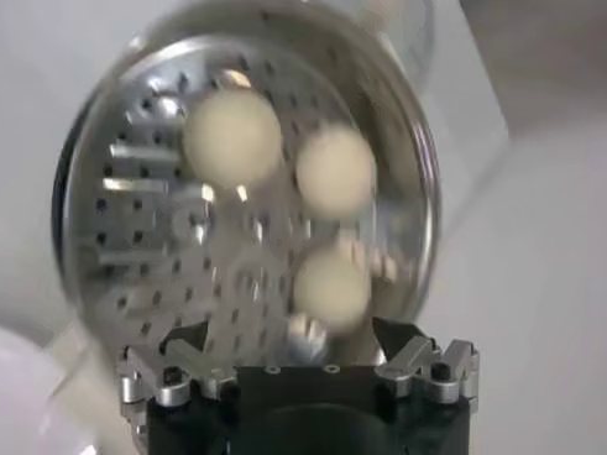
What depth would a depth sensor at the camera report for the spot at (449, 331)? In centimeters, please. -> ~57.4 centimeters
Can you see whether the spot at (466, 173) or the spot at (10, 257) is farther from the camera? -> the spot at (466, 173)
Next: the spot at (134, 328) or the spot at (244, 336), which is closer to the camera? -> the spot at (134, 328)
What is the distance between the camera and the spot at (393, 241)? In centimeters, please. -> ~39.2 centimeters
